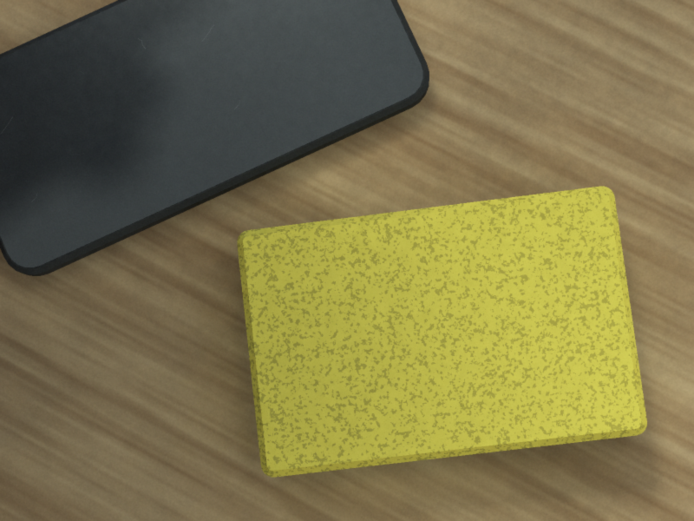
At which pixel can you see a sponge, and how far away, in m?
(440,333), 0.335 m

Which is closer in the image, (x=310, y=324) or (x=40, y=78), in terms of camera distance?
(x=310, y=324)

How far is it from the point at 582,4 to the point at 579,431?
5.27 inches

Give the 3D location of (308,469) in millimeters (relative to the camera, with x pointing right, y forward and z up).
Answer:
(-11, 334, -59)

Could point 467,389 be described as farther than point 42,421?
No

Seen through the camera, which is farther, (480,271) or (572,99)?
(572,99)

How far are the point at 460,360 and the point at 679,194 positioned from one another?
8.9cm

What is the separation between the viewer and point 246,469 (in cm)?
35.9

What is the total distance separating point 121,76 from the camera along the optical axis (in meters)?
0.366

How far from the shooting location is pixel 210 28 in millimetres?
366

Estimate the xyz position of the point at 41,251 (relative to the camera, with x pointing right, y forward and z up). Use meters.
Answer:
(-0.094, 0.362, 0.003)

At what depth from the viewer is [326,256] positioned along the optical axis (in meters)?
0.339

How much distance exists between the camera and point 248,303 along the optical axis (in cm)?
33.9

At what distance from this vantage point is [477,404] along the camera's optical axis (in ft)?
1.090

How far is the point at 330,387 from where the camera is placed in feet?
1.099

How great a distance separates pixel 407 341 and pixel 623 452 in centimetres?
7.7

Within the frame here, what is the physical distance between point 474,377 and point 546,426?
0.024m

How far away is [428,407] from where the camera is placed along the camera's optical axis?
333mm
